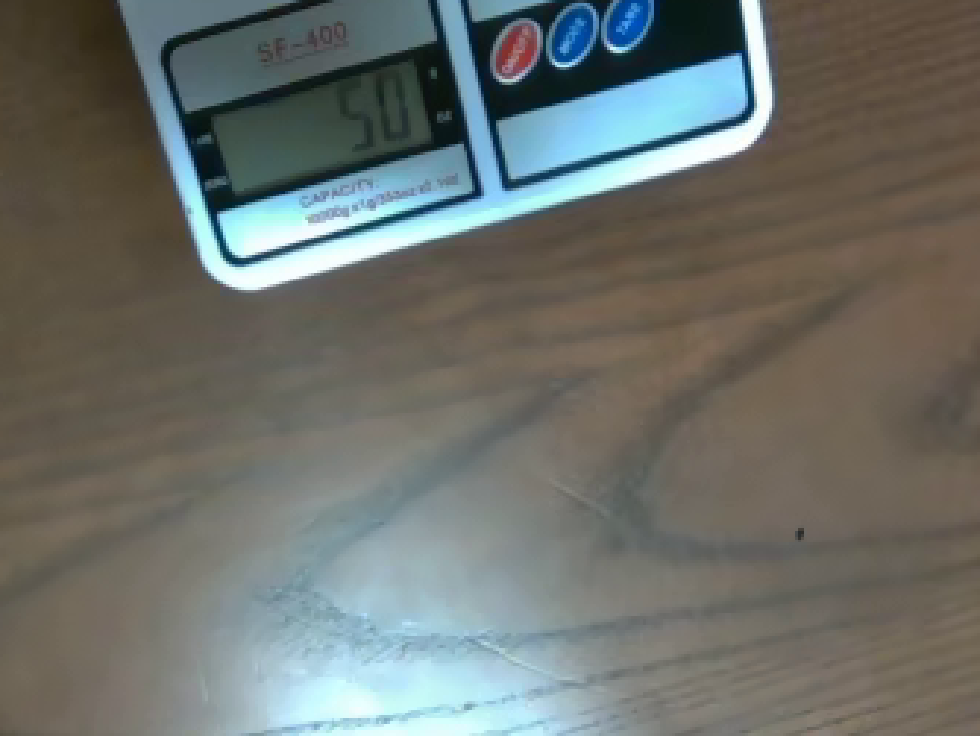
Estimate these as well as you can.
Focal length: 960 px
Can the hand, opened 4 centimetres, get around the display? yep
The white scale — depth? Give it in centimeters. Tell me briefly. Depth: 23.4 centimetres.
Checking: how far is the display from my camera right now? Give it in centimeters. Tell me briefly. The display sits about 23.5 centimetres away.
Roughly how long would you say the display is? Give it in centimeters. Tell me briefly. It's about 5.1 centimetres long.
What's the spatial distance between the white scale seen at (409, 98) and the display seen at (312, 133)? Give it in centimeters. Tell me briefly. I'd say 2.5 centimetres.
